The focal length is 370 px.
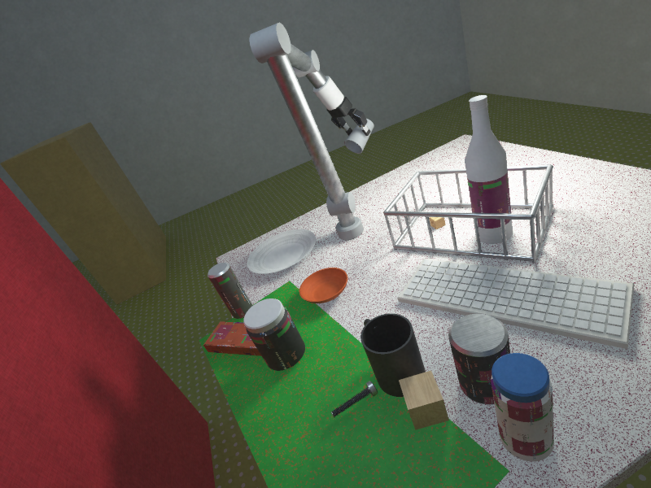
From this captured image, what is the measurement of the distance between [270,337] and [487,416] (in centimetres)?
35.4

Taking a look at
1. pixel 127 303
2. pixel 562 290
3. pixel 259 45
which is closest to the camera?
pixel 562 290

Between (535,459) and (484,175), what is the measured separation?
18.91 inches

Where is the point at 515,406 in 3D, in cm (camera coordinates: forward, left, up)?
(39.4, -20.1, -17.2)

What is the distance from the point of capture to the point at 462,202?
0.95 metres

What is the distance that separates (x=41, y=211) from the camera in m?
2.14

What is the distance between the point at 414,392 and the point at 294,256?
0.57 m

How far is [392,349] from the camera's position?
0.62 meters

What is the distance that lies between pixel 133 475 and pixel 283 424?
0.48m

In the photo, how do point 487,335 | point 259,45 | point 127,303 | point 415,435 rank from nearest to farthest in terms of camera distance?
point 487,335 → point 415,435 → point 259,45 → point 127,303

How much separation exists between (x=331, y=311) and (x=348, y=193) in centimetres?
32.4

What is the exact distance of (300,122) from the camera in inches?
32.07

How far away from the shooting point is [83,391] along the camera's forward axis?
81.0cm

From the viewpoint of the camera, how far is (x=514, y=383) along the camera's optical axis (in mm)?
395

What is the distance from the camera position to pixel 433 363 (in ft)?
1.98

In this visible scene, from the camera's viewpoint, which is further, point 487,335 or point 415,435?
point 415,435

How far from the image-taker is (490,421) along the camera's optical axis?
50.1cm

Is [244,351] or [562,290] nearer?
[562,290]

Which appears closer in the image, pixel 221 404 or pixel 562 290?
pixel 562 290

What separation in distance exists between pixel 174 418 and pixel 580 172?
4.422 ft

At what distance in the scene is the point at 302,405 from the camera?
2.032ft

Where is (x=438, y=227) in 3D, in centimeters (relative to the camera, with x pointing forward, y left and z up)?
(90.9, -27.5, 4.1)

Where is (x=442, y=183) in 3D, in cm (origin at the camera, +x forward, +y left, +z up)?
(109.8, -34.5, 17.9)
